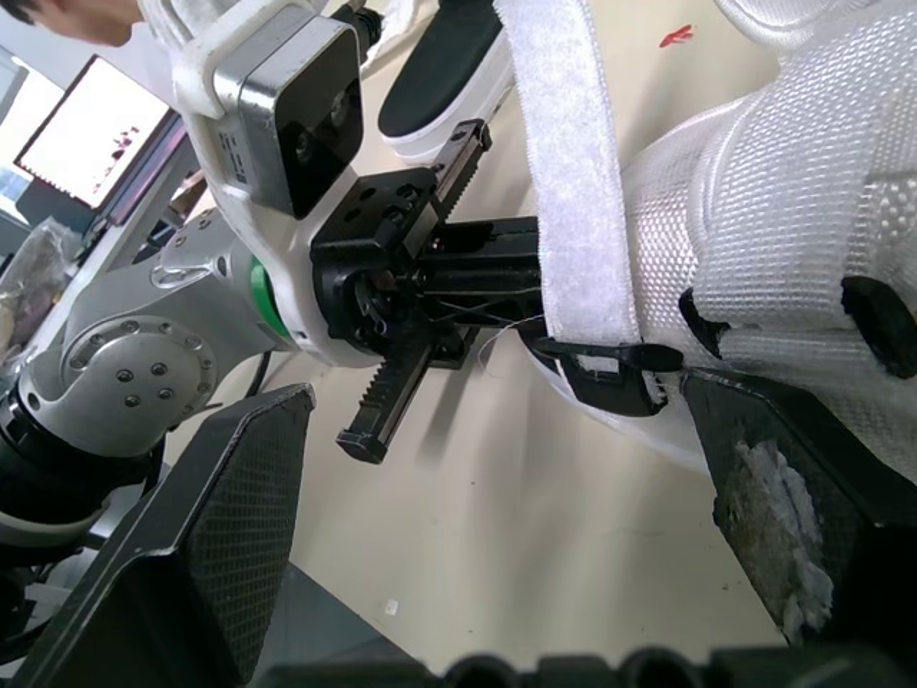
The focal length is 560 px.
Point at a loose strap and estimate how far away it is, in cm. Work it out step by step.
Pixel: (573, 188)
Opposite edges: (532, 177), (617, 163)
Apparent size = sqrt((617 - 532)**2 + (177 - 163)**2) = 86 px
True size ~ 1.6 cm
Distance from the camera = focal length * true size / apparent size = 560 * 1.6 / 86 = 10.4 cm
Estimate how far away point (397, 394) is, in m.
0.176
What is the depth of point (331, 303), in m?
0.177
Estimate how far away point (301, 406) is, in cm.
9.9
